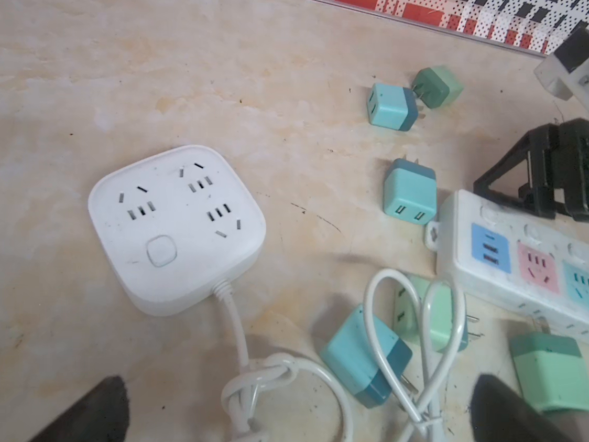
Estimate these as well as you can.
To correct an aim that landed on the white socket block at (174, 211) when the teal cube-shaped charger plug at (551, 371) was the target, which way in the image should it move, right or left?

right

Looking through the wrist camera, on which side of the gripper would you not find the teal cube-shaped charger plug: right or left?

left

